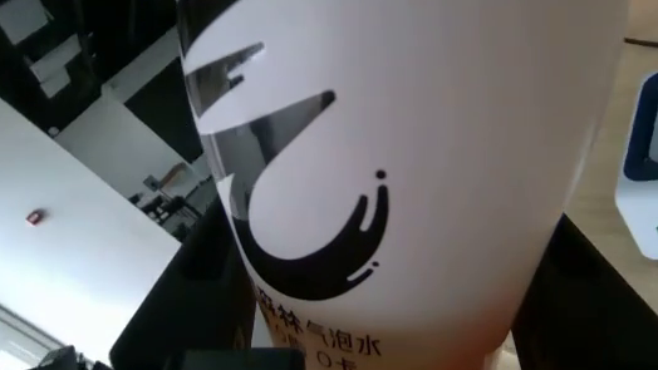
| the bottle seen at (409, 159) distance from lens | 5.8 cm |
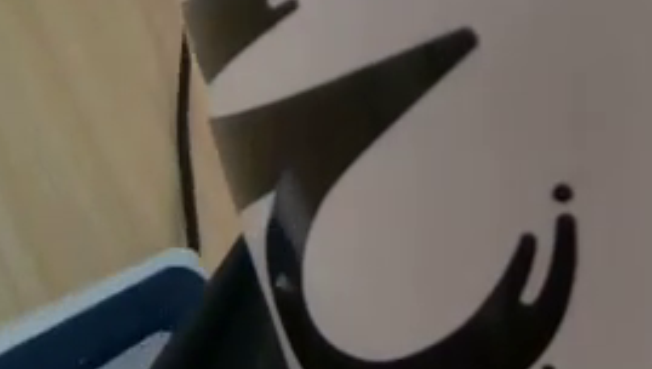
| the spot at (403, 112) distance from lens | 6.0 cm |
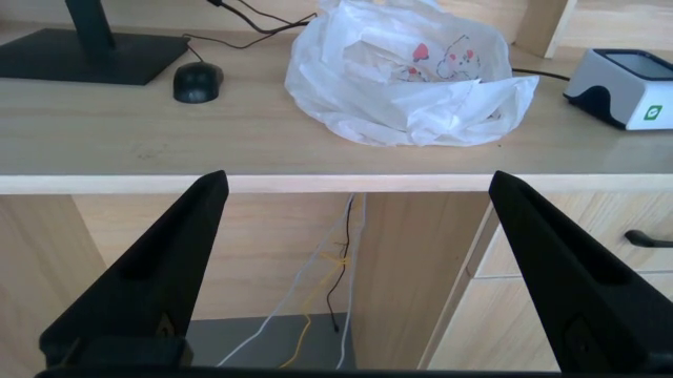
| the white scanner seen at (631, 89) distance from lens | 39.1 cm |
